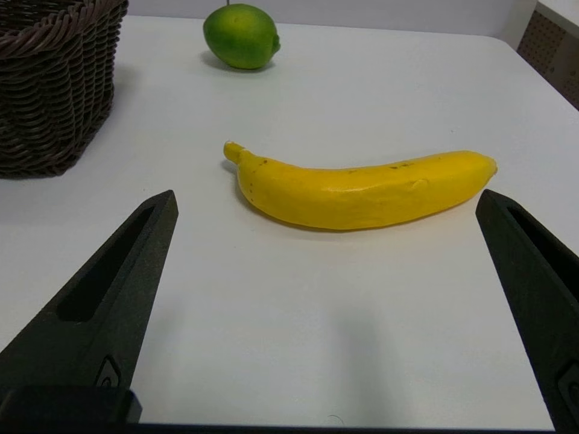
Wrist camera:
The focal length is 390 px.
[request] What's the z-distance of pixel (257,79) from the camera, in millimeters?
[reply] 443
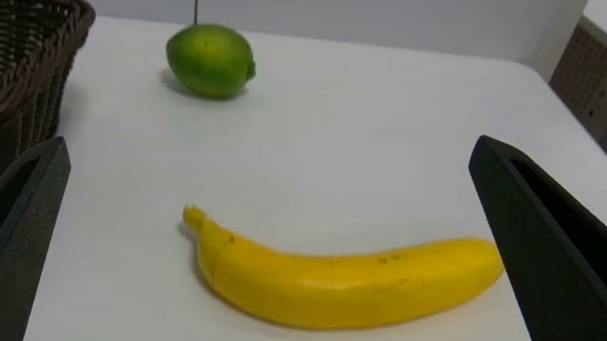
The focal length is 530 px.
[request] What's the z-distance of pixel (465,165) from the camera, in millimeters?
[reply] 472
